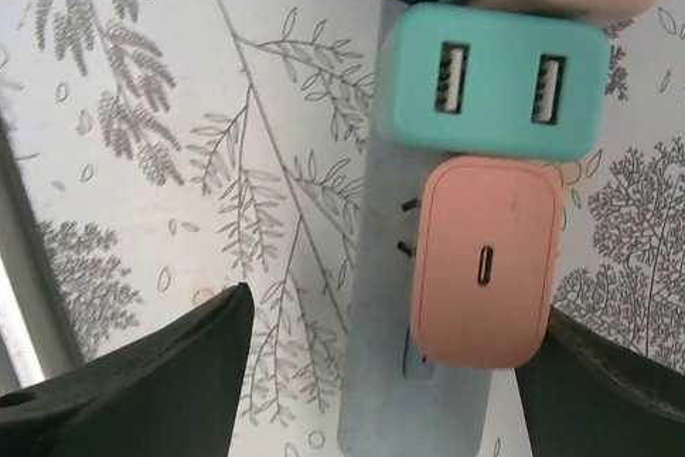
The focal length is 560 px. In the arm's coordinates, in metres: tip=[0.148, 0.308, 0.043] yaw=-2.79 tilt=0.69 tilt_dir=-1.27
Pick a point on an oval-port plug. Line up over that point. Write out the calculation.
Oval-port plug: pixel (488, 263)
Where the gripper would land: (377, 296)
Error right in the image ≈ 0.022 m
Error up in the image ≈ 0.019 m
Image right, in the arm's axes = (cos(yaw), sin(yaw)) = (cos(-2.79), sin(-2.79)) = (-0.939, -0.344)
Image up, in the arm's axes = (-sin(yaw), cos(yaw)) = (0.344, -0.939)
Move = error right × image right + error up × image up = 0.022 × (-0.939, -0.344) + 0.019 × (0.344, -0.939) = (-0.014, -0.025) m
Goal = tip + move = (0.148, 0.308) + (-0.014, -0.025) = (0.134, 0.283) m
Length of the move = √((-0.014)² + (-0.025)²) = 0.029 m
Lined up before moving (within 0.02 m)? 0.029 ≥ 0.02, so no
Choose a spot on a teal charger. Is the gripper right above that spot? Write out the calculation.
Teal charger: pixel (498, 84)
Where the gripper would land: (377, 296)
Error right in the image ≈ 0.021 m
Error up in the image ≈ 0.053 m
Image right, in the arm's axes = (cos(yaw), sin(yaw)) = (cos(-2.79), sin(-2.79)) = (-0.939, -0.344)
Image up, in the arm's axes = (-sin(yaw), cos(yaw)) = (0.344, -0.939)
Move = error right × image right + error up × image up = 0.021 × (-0.939, -0.344) + 0.053 × (0.344, -0.939) = (-0.001, -0.057) m
Goal = tip + move = (0.148, 0.308) + (-0.001, -0.057) = (0.147, 0.251) m
Length of the move = √((-0.001)² + (-0.057)²) = 0.057 m
Lined up (within 0.02 m)? 0.057 ≥ 0.02, so no
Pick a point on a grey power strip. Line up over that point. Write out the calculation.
Grey power strip: pixel (380, 381)
Where the gripper would land: (377, 296)
Error right in the image ≈ 0.001 m
Error up in the image ≈ -0.026 m
Image right, in the arm's axes = (cos(yaw), sin(yaw)) = (cos(-2.79), sin(-2.79)) = (-0.939, -0.344)
Image up, in the arm's axes = (-sin(yaw), cos(yaw)) = (0.344, -0.939)
Move = error right × image right + error up × image up = 0.001 × (-0.939, -0.344) + (-0.026) × (0.344, -0.939) = (-0.010, 0.024) m
Goal = tip + move = (0.148, 0.308) + (-0.010, 0.024) = (0.138, 0.332) m
Length of the move = √((-0.010)² + 0.024²) = 0.026 m
Lined up before moving (within 0.02 m)? 0.026 ≥ 0.02, so no
